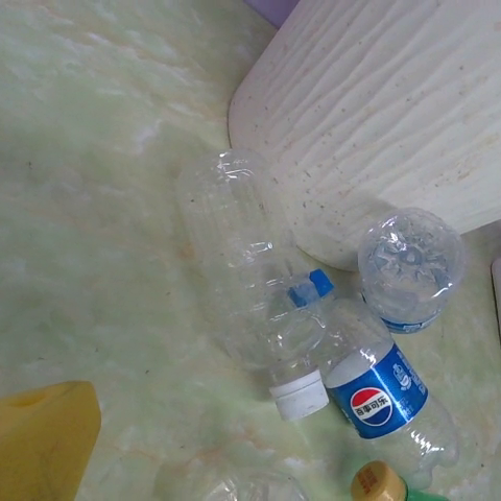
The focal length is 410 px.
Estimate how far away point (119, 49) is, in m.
0.30
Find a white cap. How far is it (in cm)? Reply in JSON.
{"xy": [300, 397], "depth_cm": 22.8}
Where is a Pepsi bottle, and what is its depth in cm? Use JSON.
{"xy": [406, 428], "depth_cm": 25.9}
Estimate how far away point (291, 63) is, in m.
0.28
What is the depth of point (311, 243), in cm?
33.0
